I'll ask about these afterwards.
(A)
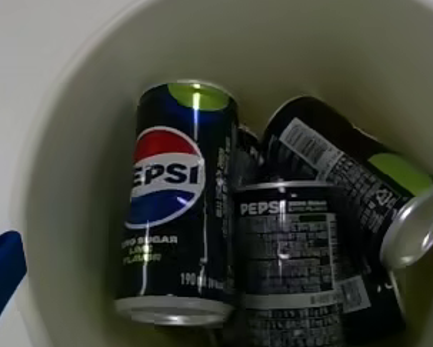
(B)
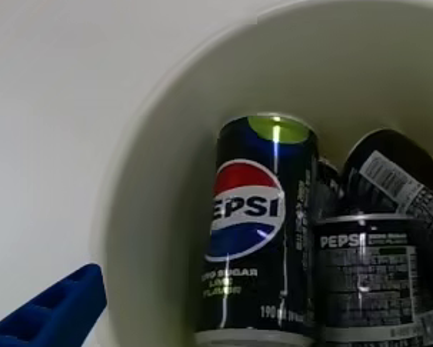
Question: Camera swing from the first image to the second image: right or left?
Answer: left

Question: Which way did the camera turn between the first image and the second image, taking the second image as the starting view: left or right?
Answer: right

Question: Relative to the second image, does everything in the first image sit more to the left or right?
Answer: left

